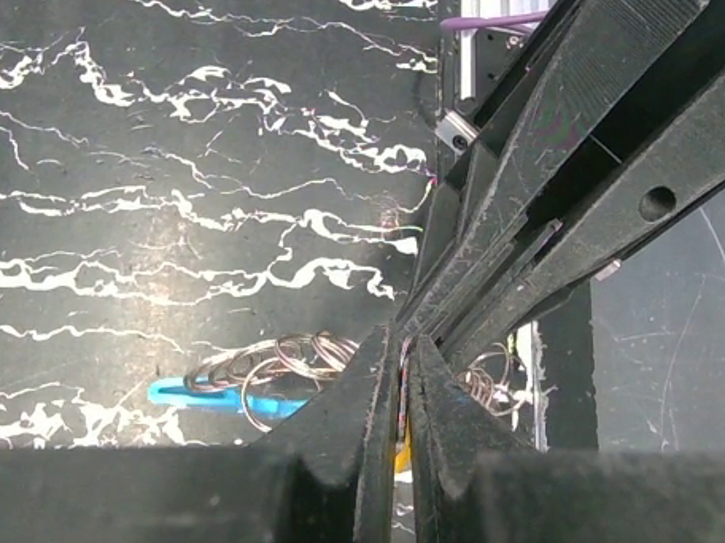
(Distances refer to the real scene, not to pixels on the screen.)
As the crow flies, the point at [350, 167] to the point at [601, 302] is 24.3 cm.
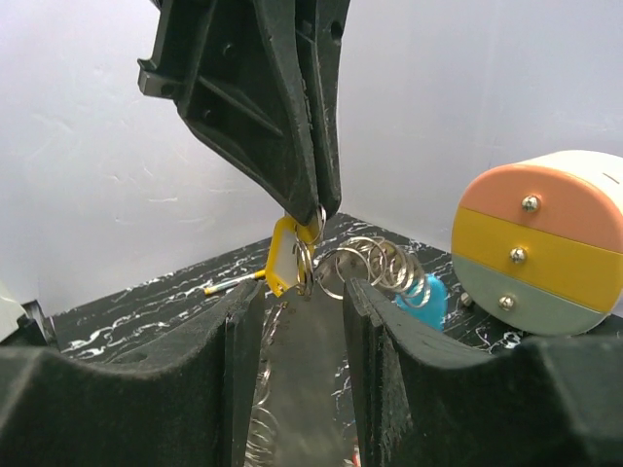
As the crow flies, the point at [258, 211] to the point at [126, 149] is 32.8 cm.
